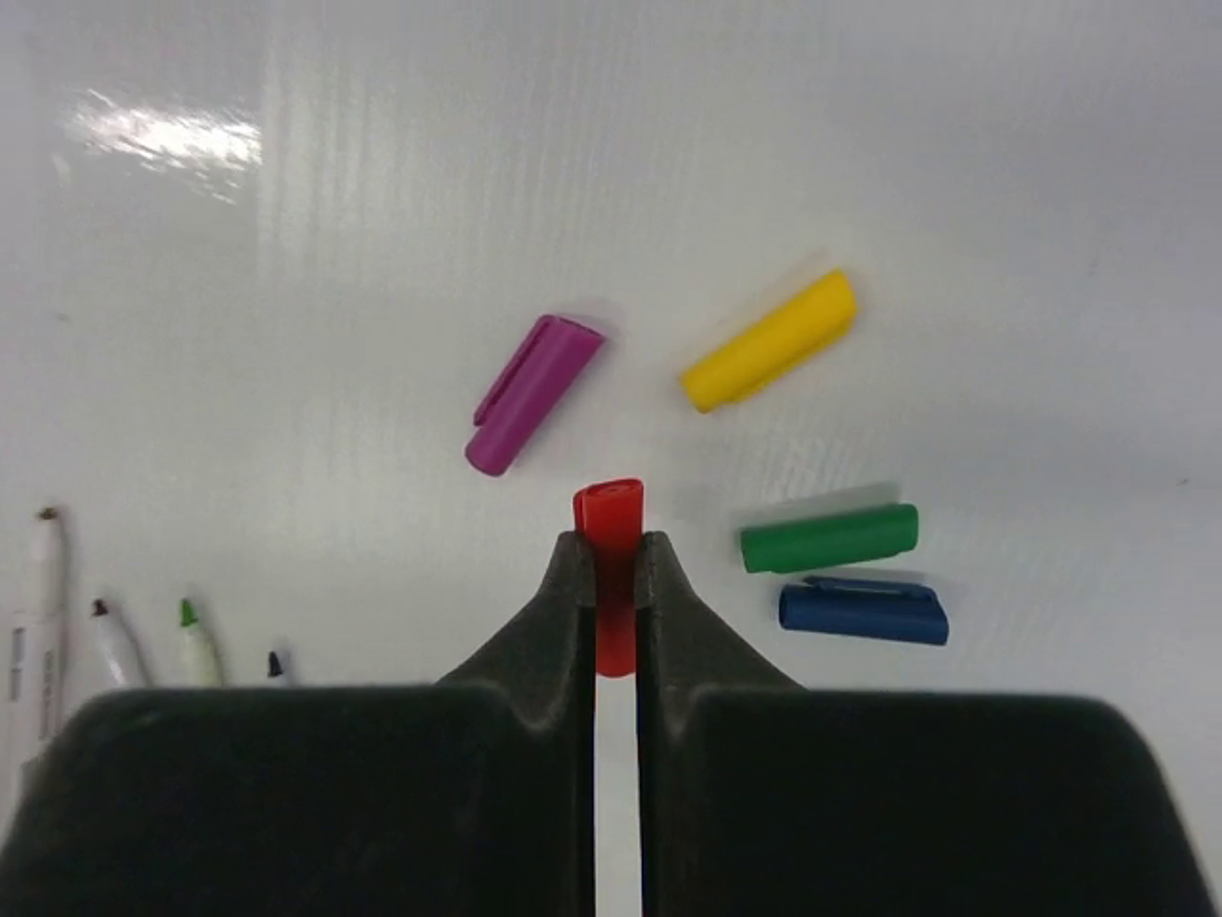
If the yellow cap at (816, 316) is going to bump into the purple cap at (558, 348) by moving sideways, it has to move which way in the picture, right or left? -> Left.
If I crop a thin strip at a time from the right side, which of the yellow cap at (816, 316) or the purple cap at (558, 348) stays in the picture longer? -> The purple cap.
